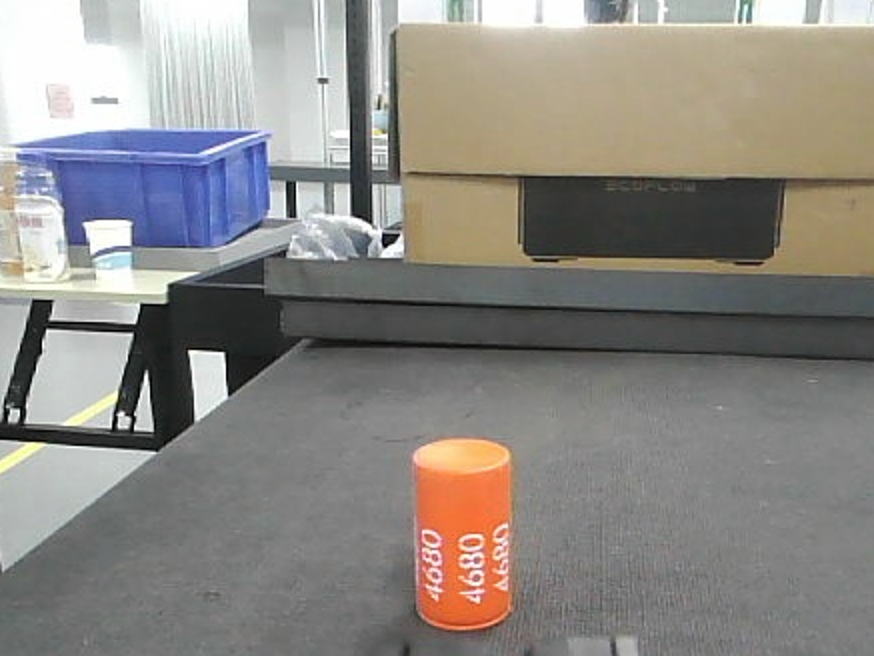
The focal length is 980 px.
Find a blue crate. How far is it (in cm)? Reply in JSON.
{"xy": [155, 183], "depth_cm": 157.8}
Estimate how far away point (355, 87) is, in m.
1.881
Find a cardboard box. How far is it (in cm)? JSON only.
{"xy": [653, 147], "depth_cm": 90.7}
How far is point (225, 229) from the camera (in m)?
1.707
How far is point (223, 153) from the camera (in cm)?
166.6
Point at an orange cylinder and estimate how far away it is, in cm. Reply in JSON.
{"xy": [463, 537], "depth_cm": 44.0}
